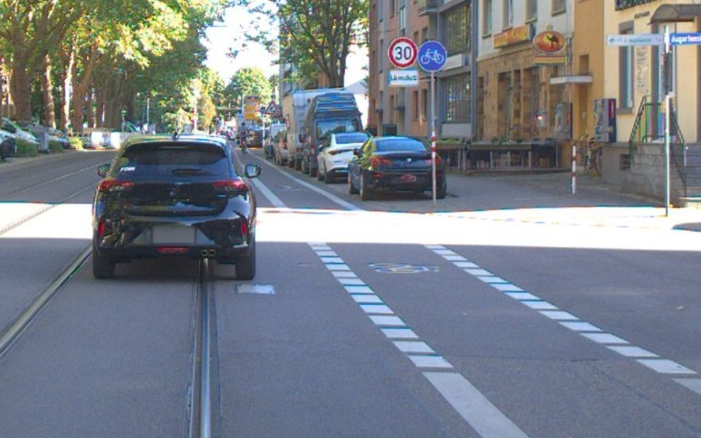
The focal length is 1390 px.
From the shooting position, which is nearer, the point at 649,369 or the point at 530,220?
the point at 649,369

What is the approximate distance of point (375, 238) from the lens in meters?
20.0

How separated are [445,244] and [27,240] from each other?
18.6 ft

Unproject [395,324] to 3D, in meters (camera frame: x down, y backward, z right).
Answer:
(0.83, -11.56, 0.36)

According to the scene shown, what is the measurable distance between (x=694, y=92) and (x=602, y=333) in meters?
19.0

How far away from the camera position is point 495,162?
43.0m

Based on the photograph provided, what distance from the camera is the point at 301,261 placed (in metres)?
16.8

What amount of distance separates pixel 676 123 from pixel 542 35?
11.9m

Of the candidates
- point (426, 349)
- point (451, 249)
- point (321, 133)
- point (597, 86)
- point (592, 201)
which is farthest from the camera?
point (321, 133)

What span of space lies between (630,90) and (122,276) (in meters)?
22.0

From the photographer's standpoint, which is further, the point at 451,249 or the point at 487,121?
the point at 487,121

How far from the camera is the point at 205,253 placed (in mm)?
13719

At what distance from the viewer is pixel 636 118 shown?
33.2m

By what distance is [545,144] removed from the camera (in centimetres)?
4433

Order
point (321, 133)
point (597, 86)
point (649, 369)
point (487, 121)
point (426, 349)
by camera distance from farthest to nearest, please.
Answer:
point (487, 121)
point (321, 133)
point (597, 86)
point (426, 349)
point (649, 369)

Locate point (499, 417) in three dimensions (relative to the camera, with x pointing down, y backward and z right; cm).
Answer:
(102, -772, 80)

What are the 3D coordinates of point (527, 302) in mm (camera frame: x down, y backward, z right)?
(741, -13320, 1658)

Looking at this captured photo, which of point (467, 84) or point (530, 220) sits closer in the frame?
point (530, 220)

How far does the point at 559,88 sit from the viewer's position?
145 ft

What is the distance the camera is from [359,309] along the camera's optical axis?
12.4 meters

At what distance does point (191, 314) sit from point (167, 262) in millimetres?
1801

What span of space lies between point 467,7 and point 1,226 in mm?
39727

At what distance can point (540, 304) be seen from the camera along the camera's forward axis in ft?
43.5
